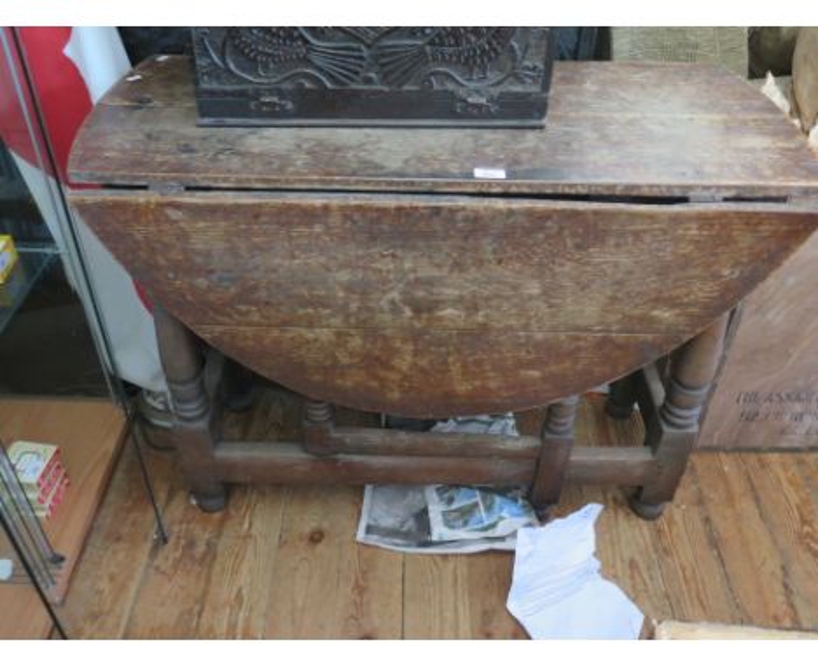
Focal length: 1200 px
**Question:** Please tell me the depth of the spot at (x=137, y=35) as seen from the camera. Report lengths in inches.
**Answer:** 87.0 in from the camera.

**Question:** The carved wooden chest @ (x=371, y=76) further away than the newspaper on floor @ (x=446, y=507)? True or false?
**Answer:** False

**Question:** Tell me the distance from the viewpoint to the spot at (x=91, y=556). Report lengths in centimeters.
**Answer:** That's 218.8 cm.

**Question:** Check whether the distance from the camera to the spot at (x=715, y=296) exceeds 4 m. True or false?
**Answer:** False

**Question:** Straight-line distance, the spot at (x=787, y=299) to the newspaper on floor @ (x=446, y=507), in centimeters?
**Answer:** I'd say 72.6 cm.

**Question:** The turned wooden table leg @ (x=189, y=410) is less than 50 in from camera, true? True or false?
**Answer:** False

